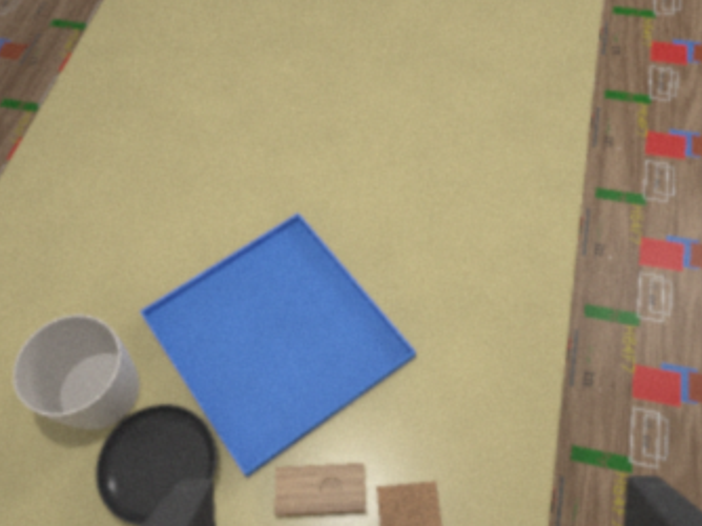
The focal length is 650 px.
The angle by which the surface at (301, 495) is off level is 0 degrees.
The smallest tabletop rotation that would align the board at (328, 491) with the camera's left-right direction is 2 degrees.
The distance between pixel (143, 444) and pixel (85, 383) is 9 cm.
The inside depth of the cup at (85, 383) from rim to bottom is 7 cm.
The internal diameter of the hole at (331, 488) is 2 cm.
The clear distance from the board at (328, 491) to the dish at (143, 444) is 5 cm.
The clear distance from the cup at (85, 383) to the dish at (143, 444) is 1 cm.
